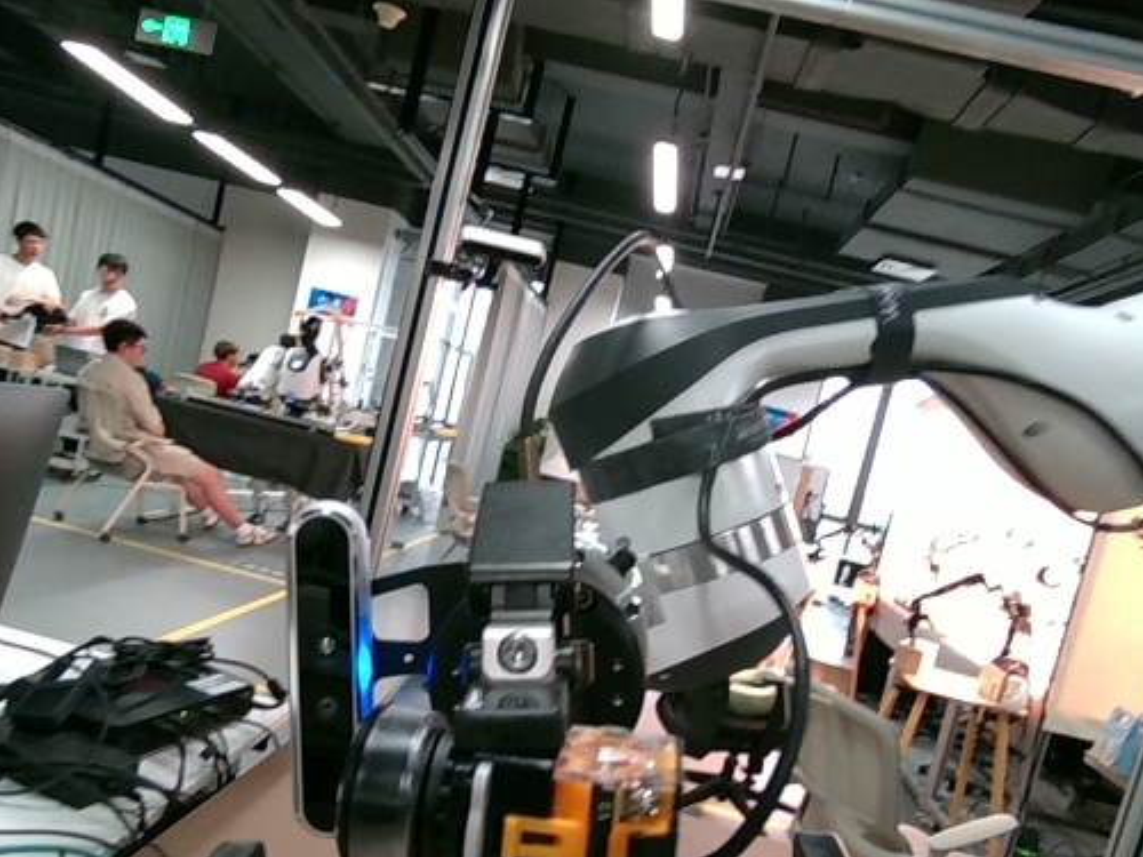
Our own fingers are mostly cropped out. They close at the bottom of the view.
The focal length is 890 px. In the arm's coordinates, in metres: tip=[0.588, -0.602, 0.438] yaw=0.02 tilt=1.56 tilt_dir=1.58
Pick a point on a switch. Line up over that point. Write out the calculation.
Switch: at (588, 826)
Where the gripper would land: below the image
Offset right in the image ≈ 0.019 m
Offset up in the image ≈ 0.095 m
Image right, in the arm's axes = (cos(yaw), sin(yaw)) = (cos(0.02), sin(0.02)) = (1.000, 0.020)
Image up, in the arm's axes = (-sin(yaw), cos(yaw)) = (-0.020, 1.000)
Move = offset right · image right + offset up · image up = 0.019 · (1.000, 0.020) + 0.095 · (-0.020, 1.000) = (0.017, 0.095) m
Target = tip + move = (0.588, -0.602) + (0.017, 0.095) = (0.605, -0.507) m
Length of the move = √(0.017² + 0.095²) = 0.097 m
Lined up to begin with (within 0.02 m)? 0.097 ≥ 0.02, so no
